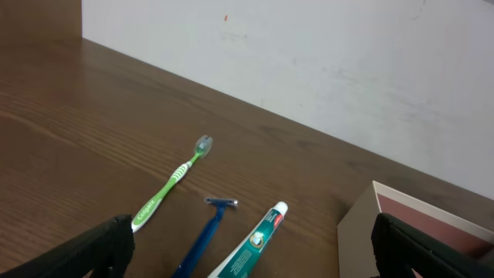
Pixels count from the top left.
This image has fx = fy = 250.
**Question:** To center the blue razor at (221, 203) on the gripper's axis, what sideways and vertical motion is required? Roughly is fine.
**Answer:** Left by 3 cm / down by 15 cm

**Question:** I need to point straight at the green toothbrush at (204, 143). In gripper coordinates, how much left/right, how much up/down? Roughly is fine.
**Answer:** Left by 7 cm / down by 11 cm

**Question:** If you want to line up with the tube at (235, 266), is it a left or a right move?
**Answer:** Left

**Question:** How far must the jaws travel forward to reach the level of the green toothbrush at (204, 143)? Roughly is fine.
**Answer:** Approximately 28 cm

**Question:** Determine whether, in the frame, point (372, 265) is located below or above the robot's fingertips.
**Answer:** Below

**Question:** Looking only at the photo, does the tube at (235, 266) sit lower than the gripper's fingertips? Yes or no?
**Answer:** Yes

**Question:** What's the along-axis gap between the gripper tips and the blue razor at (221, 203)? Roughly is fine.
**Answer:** Approximately 19 cm

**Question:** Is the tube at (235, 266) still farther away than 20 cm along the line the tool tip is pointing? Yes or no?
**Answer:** No

